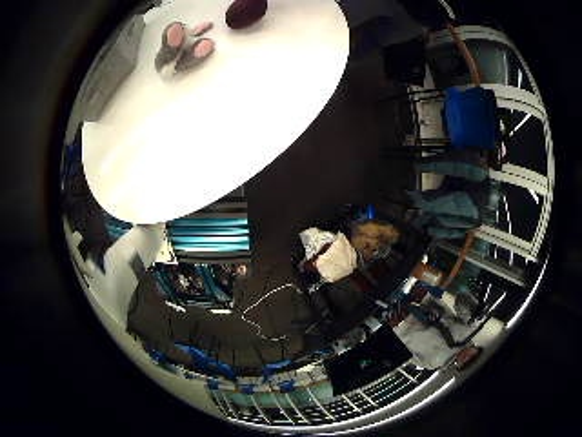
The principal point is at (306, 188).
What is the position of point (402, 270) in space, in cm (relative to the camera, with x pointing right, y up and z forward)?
(51.0, -46.3, 57.2)

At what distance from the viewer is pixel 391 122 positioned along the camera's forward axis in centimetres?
139.7

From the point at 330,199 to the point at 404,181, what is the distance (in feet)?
4.024

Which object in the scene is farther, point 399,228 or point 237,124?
point 399,228

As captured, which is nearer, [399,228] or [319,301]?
[399,228]

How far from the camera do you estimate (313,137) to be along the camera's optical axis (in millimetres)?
1075

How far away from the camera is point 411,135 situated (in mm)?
1588

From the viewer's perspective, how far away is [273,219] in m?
1.070

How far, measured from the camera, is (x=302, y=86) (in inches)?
9.91

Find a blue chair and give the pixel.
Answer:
(471, 117)

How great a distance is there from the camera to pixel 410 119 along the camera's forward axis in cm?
153.1

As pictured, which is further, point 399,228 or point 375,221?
point 375,221

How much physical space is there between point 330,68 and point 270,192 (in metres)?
0.902

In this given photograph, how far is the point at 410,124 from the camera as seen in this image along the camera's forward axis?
1543 mm

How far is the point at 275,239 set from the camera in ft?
3.628

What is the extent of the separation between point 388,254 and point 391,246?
22.3cm

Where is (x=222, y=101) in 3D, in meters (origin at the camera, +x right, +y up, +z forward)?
(-0.164, 0.159, 0.202)

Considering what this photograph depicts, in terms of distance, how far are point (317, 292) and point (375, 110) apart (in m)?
1.910
